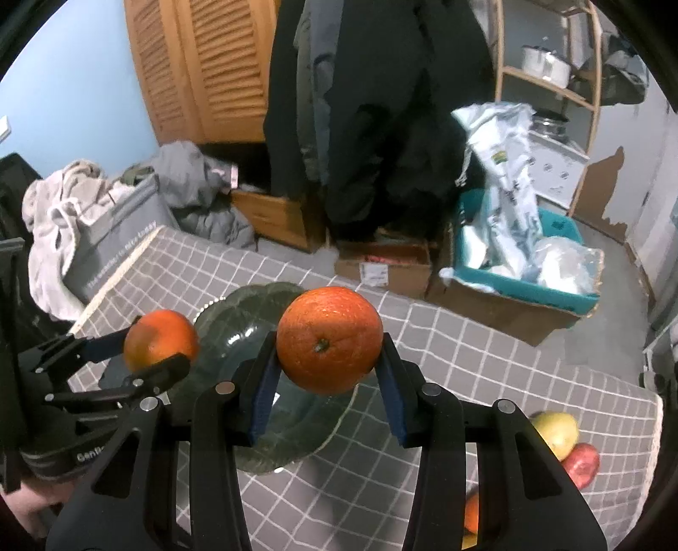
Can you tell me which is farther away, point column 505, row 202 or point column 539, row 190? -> The more distant is point column 539, row 190.
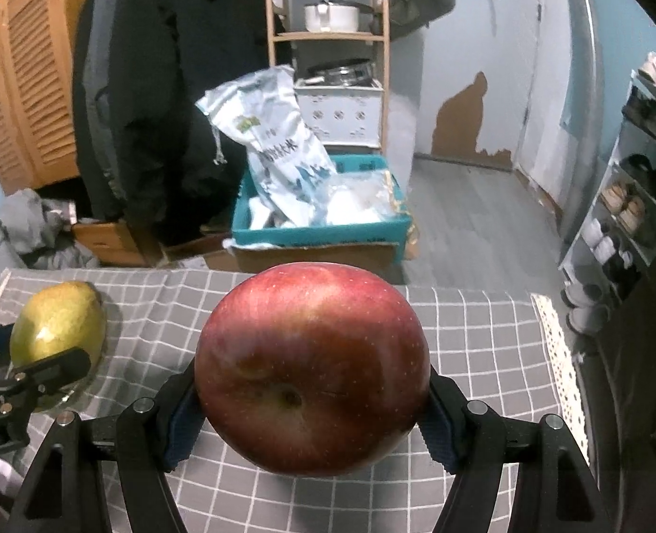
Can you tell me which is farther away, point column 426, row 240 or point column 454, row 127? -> The more distant is point column 454, row 127.
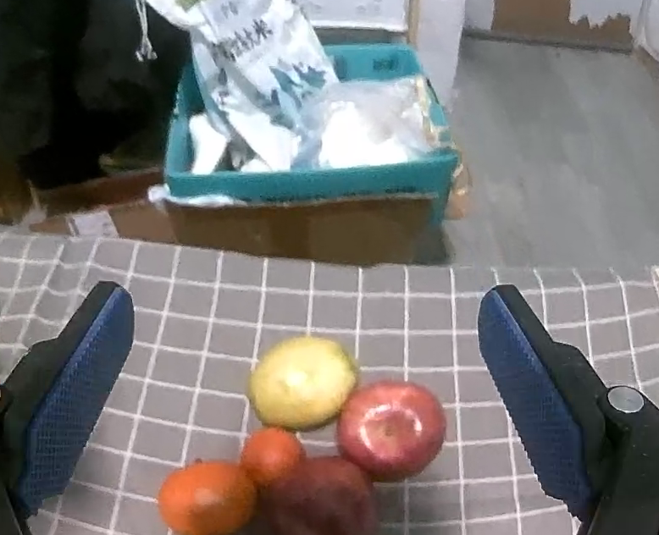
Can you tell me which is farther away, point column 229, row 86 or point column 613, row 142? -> The more distant is point column 613, row 142.
